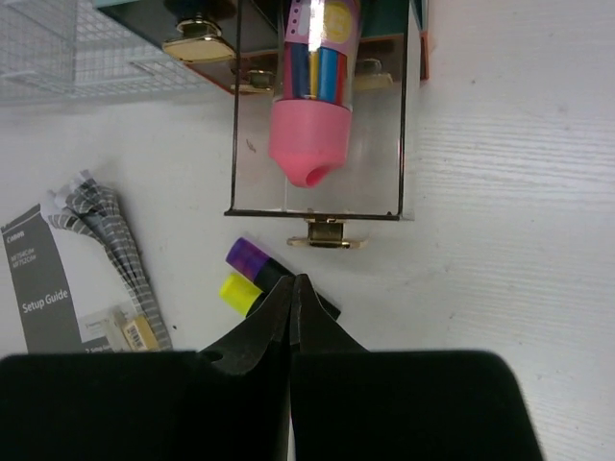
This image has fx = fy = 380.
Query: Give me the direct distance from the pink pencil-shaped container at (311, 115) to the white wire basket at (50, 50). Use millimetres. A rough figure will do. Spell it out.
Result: Three hundred eighty-three millimetres.
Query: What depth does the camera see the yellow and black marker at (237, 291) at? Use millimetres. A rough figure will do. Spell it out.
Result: Three hundred nineteen millimetres.
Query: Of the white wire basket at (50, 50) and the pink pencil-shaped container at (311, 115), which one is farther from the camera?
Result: The white wire basket.
